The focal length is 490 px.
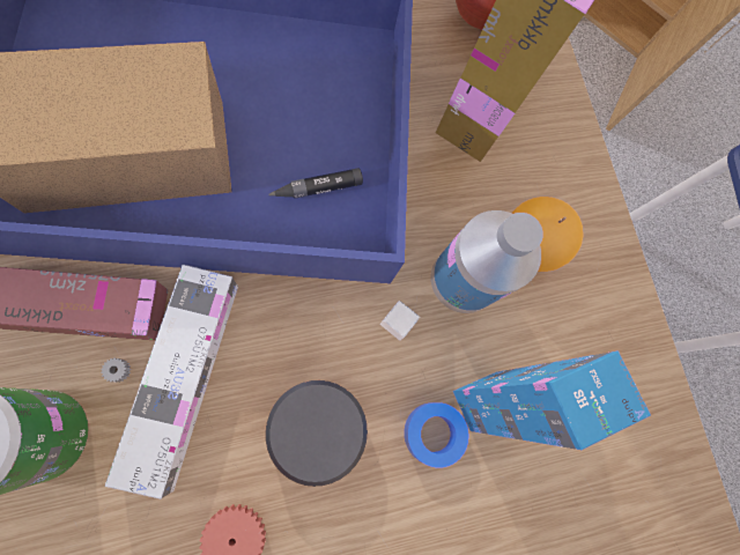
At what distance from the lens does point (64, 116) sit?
38.8cm

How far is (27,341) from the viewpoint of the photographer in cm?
43.1

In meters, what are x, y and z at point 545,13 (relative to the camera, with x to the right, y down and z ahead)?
(0.122, -0.184, 0.342)

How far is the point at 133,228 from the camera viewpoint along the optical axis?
18.24 inches

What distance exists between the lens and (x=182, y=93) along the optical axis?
1.328 ft

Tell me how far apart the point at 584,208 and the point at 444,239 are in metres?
0.161

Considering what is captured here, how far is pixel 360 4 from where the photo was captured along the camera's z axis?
0.519 meters

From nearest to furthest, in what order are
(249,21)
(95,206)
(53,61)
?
(53,61) < (95,206) < (249,21)

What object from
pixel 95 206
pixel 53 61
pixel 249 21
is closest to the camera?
pixel 53 61

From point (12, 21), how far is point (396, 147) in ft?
1.327

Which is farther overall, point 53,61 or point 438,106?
point 438,106

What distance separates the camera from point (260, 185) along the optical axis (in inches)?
19.24

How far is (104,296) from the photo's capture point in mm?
411

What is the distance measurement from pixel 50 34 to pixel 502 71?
1.489 ft

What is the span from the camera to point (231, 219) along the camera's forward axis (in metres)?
0.477

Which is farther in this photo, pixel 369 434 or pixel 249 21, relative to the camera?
pixel 249 21

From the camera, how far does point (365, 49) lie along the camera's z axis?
0.543 meters

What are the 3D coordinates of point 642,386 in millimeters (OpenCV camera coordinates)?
(270, 108, 487)

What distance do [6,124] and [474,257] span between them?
378 millimetres

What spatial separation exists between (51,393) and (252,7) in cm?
42.8

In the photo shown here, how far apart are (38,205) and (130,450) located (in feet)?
0.777

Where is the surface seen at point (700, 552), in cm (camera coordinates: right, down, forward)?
(30.5, 25.3, 45.3)
